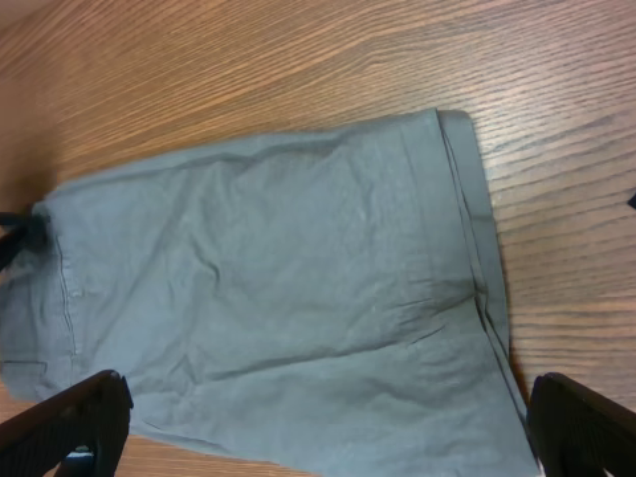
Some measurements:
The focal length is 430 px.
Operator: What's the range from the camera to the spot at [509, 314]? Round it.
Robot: 31 cm
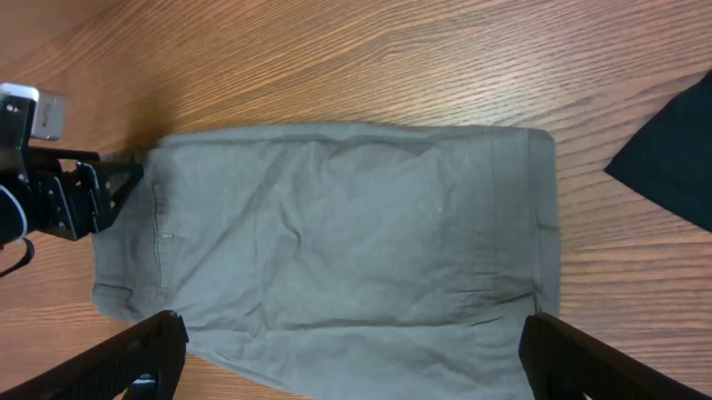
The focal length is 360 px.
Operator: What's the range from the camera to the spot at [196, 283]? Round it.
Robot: 42 cm
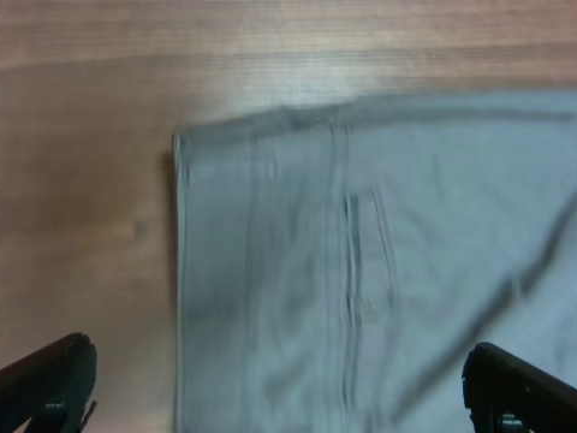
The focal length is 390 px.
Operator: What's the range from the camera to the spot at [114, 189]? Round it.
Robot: 22 cm
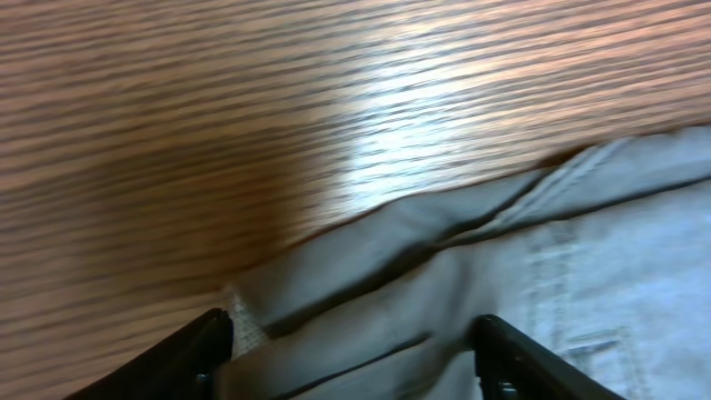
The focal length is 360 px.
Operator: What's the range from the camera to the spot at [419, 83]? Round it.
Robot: 11 cm
